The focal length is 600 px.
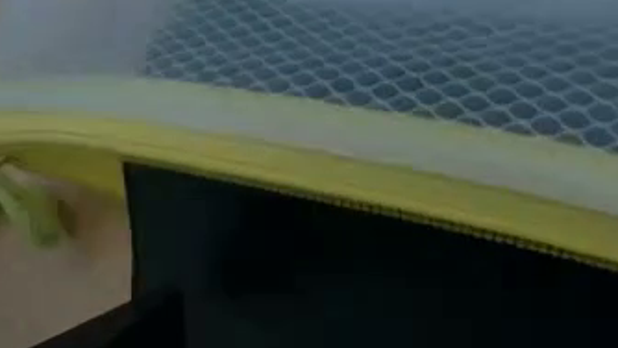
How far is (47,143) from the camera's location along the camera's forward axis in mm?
116

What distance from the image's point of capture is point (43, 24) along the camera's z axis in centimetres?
13.5

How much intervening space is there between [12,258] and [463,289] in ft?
0.362

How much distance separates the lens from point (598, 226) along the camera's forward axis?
0.079m

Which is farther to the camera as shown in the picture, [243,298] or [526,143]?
[243,298]

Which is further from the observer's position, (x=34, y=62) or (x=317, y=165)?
(x=34, y=62)

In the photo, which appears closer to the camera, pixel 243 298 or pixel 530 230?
pixel 530 230

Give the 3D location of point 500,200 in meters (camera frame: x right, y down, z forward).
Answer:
(0.027, 0.004, 0.082)

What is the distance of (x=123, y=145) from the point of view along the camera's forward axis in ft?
0.346

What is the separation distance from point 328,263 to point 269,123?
0.040 m

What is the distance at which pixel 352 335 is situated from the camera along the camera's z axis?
4.74 inches

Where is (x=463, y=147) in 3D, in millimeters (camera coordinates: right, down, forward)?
(22, -4, 85)

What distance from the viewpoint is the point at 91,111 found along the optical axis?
109 millimetres

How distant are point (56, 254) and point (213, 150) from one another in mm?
74

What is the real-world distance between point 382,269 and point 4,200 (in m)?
0.090

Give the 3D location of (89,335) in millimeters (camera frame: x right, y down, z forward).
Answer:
(-30, 22, 83)

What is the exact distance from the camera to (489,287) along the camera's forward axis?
11.4cm

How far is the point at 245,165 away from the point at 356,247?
37 mm

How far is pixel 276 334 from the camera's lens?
12.5 centimetres

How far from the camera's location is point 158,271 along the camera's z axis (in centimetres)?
13.1
